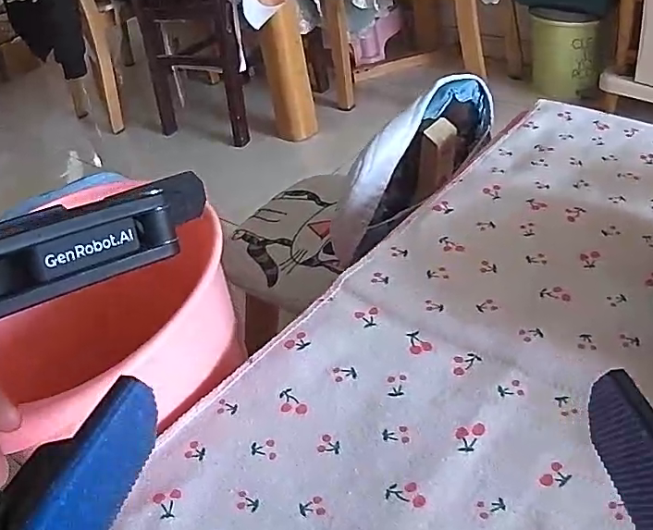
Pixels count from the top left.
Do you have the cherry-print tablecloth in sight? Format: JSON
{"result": true}

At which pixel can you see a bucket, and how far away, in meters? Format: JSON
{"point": [116, 335], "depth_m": 0.432}

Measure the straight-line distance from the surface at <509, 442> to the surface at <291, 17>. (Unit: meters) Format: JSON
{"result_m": 1.281}

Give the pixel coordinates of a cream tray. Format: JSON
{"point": null}

